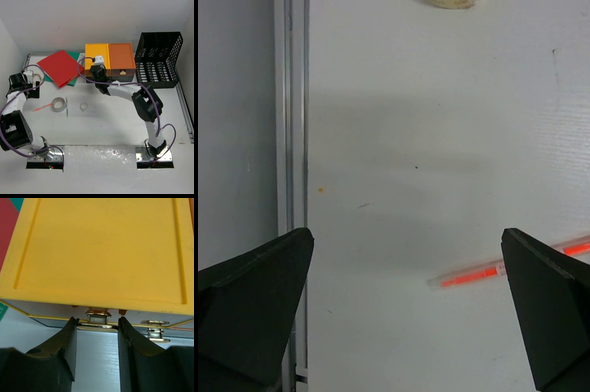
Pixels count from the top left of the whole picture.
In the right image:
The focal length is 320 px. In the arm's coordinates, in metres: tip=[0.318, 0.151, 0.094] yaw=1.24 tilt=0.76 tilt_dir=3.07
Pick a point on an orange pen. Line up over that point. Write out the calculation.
Orange pen: at (482, 273)
Going straight down, the gripper lands at: (439, 202)
Offset right in the picture ≈ 0.032 m
Offset up in the picture ≈ -0.053 m
Picture right, in the arm's axes = (cos(yaw), sin(yaw)) = (cos(1.24), sin(1.24)) = (0.325, 0.946)
Picture up, in the arm's axes = (-sin(yaw), cos(yaw)) = (-0.946, 0.325)
Move = offset right · picture right + offset up · picture up = 0.032 · (0.325, 0.946) + (-0.053) · (-0.946, 0.325) = (0.061, 0.013) m
New position = tip + move = (0.318, 0.151) + (0.061, 0.013) = (0.379, 0.164) m
Length of the move = √(0.061² + 0.013²) = 0.062 m
Already lined up (within 0.02 m)? 0.062 ≥ 0.02, so no
